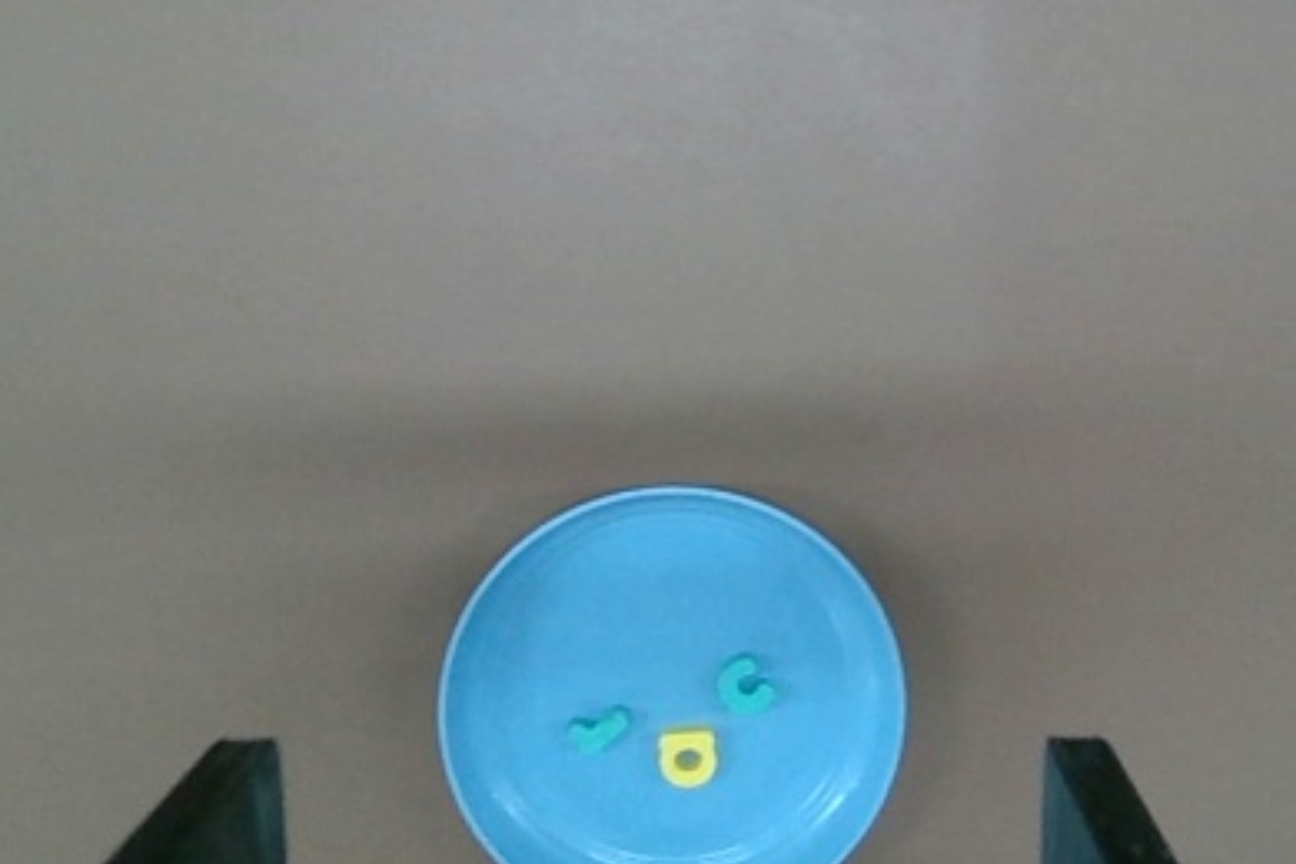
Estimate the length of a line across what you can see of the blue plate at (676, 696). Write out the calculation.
Actual size: about 19.7 cm
Edge pixels: (440, 711), (902, 711)
Size in the image = 902 - 440 = 462 px
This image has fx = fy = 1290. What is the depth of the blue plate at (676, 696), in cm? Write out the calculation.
Depth = focal length * actual size / size in the image = 1290 * 19.7 / 462 = 55.0 cm
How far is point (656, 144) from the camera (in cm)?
55.2
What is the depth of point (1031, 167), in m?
0.56
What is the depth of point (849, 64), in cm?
55.3
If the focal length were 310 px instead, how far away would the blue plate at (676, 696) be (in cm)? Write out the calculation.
Depth = focal length * actual size / size in the image = 310 * 19.7 / 462 = 13.2 cm
